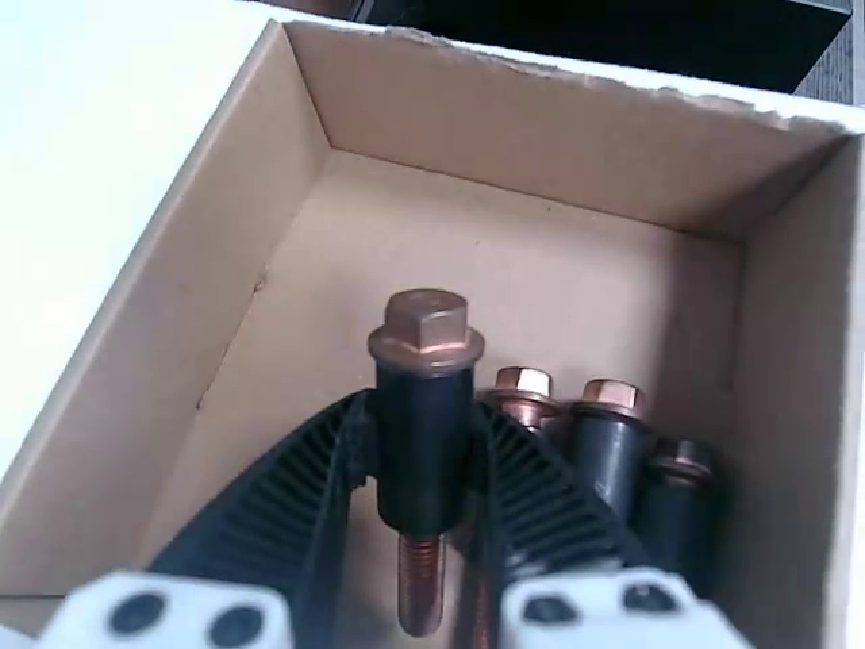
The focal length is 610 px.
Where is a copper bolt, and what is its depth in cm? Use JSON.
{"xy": [422, 553], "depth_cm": 13.3}
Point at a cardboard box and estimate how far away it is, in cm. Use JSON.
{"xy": [658, 239], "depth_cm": 21.4}
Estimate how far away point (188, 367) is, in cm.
19.3
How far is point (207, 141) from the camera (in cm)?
17.8
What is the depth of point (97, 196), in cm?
23.8
